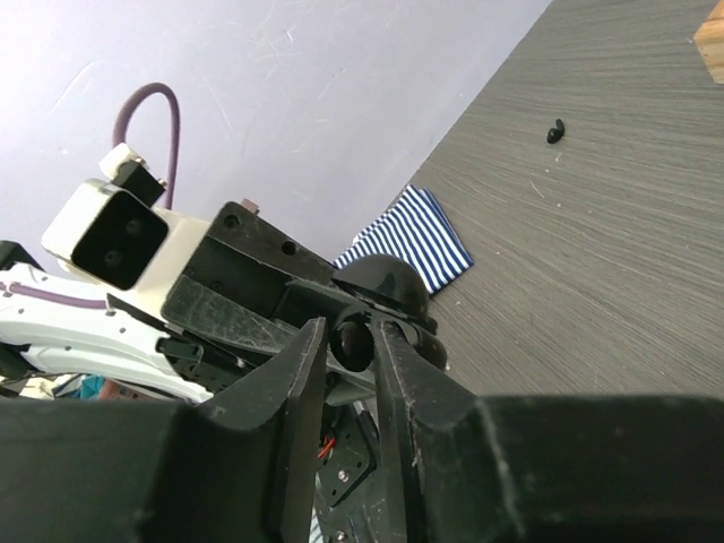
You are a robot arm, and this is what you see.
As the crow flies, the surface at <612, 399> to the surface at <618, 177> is 0.42 meters.
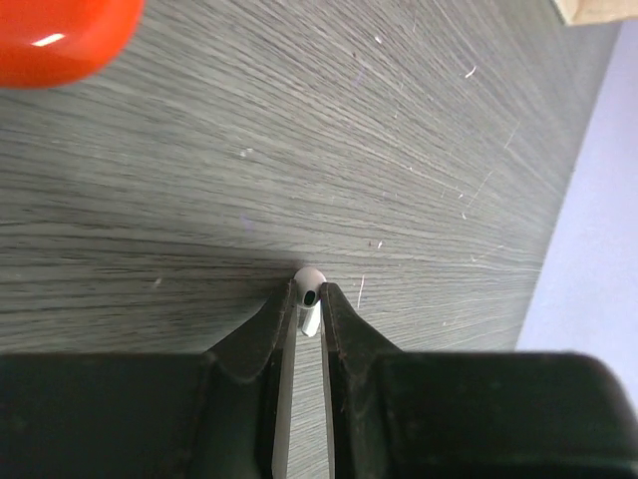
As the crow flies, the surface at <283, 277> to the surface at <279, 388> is 0.06 meters.
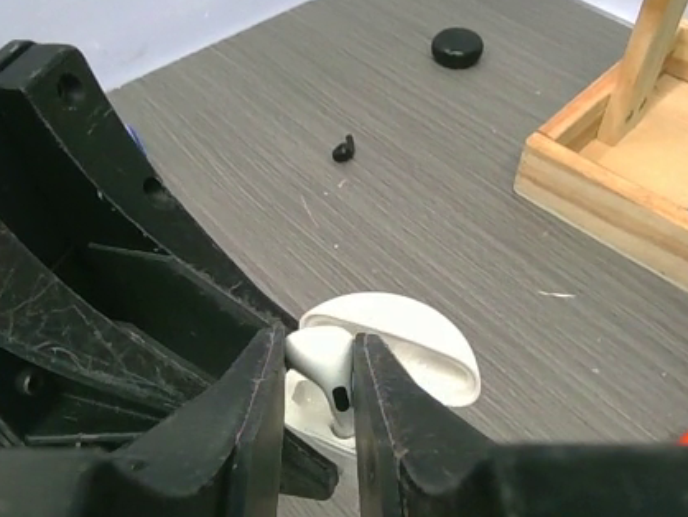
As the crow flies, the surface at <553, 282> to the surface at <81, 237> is 0.36 meters.
